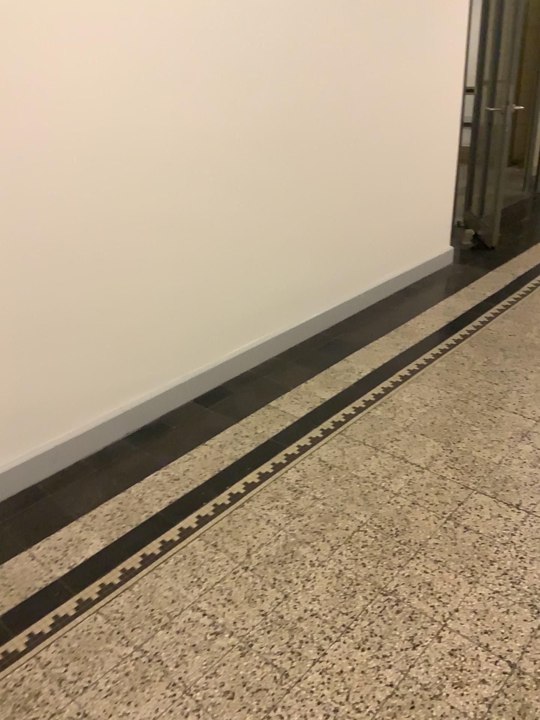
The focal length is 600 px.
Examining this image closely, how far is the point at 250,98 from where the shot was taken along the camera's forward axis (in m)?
2.71

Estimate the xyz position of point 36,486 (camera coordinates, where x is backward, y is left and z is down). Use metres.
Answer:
(-2.33, 0.90, 0.52)

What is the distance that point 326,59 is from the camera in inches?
118

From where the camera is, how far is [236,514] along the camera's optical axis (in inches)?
83.9

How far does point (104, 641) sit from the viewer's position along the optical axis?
5.53 ft

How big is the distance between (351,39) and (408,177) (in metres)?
1.02

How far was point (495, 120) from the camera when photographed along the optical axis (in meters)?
4.35

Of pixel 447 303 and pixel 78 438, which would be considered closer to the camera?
pixel 78 438

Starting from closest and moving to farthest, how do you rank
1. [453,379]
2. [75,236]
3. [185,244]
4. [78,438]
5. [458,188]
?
[75,236]
[78,438]
[185,244]
[453,379]
[458,188]

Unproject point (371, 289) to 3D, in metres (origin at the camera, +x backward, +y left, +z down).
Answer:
(-3.88, -0.66, -0.40)

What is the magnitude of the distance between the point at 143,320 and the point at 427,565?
4.93ft

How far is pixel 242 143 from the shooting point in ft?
9.03

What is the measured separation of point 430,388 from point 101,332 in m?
1.56

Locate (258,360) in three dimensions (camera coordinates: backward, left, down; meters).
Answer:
(-3.21, 0.05, 0.04)

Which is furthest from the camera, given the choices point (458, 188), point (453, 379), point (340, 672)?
point (458, 188)

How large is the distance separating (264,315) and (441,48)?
209cm

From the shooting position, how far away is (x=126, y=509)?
2191 millimetres

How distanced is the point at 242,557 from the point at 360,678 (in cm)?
54

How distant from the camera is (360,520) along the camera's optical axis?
207 cm

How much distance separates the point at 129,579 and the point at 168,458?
2.12 ft

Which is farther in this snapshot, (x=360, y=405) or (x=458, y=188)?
(x=458, y=188)

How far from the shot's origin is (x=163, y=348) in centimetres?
273

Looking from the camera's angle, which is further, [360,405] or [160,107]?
[360,405]
